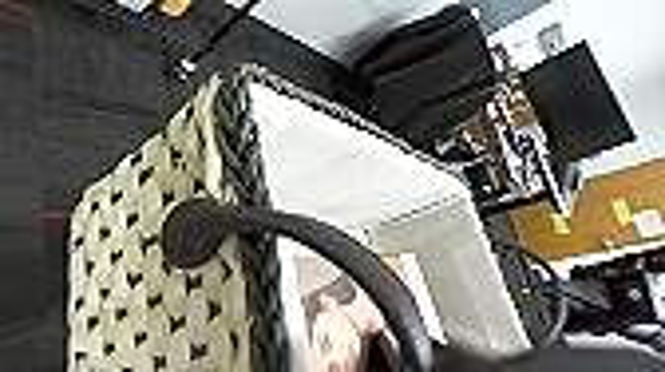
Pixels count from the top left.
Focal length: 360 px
The spot at [326, 53] sits deeper in the scene than the spot at [564, 294], by one thousand six hundred fifty-one millimetres.
The spot at [524, 231] sits deeper in the scene than the spot at [124, 144], by three thousand four hundred seventy-six millimetres.
The spot at [528, 128] sits deeper in the scene than the spot at [53, 132], by one thousand three hundred eight millimetres.
In this image, the depth of the spot at [595, 310] is roughly three hundred sixty-one millimetres.
